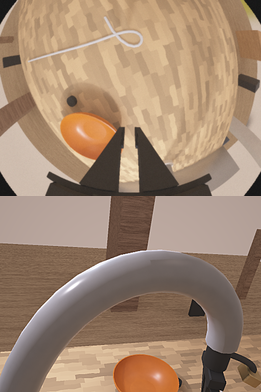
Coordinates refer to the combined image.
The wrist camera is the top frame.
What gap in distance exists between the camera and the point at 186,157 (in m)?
0.362

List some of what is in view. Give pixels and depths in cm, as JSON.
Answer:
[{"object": "cap", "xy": [72, 101], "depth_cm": 22.4}, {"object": "bowl", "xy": [86, 134], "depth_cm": 28.0}]

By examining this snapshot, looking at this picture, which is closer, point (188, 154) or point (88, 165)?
point (188, 154)

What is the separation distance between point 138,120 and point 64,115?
25.0cm

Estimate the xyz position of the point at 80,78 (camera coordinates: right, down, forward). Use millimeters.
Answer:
(-130, -50, 216)

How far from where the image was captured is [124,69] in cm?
20.9

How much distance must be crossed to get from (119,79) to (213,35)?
1.067 ft

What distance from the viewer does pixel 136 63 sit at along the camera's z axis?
0.204m

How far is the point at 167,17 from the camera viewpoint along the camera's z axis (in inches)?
6.18

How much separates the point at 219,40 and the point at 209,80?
0.150 meters

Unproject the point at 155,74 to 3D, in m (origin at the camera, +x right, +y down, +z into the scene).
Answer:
(0.061, -0.057, 0.213)

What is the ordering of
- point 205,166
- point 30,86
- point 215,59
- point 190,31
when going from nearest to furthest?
point 190,31, point 215,59, point 30,86, point 205,166

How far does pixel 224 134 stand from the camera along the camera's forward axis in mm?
322

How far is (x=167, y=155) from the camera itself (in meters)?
0.337

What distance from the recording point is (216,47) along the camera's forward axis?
172 mm

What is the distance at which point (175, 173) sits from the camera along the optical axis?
41.5 centimetres

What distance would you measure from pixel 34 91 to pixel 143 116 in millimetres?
416

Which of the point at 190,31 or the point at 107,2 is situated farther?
the point at 190,31
